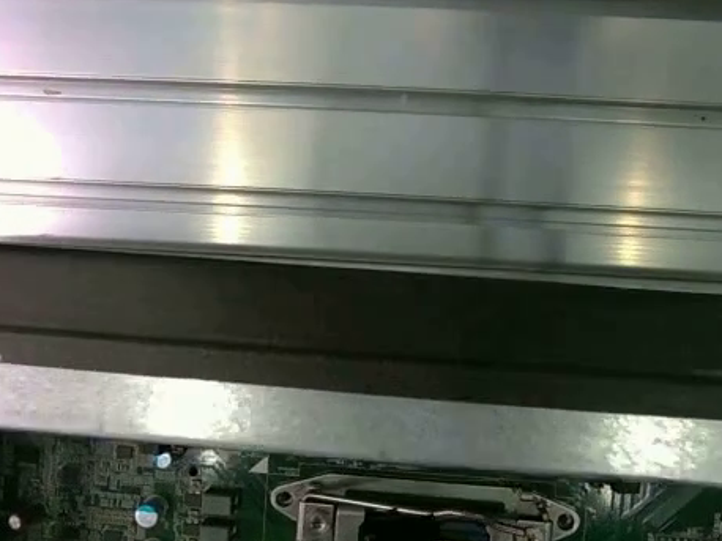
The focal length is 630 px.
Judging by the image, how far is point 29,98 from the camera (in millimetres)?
248

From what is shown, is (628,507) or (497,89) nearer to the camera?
(628,507)

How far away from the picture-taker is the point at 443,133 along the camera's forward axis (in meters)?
0.24

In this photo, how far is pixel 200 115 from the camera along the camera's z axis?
246mm

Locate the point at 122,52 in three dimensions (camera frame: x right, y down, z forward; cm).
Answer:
(-9.3, -8.5, 24.6)

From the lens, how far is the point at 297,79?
24.3 cm

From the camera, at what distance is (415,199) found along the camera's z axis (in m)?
0.24

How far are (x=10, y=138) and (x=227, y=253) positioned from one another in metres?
0.10

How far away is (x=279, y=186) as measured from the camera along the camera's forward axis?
0.804ft

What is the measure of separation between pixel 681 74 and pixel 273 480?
211mm

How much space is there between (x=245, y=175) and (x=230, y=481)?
115mm

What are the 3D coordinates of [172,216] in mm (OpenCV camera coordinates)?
(-74, -21, 247)

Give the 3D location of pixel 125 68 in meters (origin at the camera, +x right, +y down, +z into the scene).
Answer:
(-0.092, -0.079, 0.246)

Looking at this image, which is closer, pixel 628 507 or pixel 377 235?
pixel 628 507

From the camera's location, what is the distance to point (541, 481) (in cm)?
20.6

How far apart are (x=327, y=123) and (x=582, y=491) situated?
6.38 inches

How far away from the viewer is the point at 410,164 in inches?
9.55

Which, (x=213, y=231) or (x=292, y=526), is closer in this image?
(x=292, y=526)

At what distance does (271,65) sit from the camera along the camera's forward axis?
0.800 ft

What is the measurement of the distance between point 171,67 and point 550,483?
20.8 centimetres

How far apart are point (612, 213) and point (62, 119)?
21.8 cm
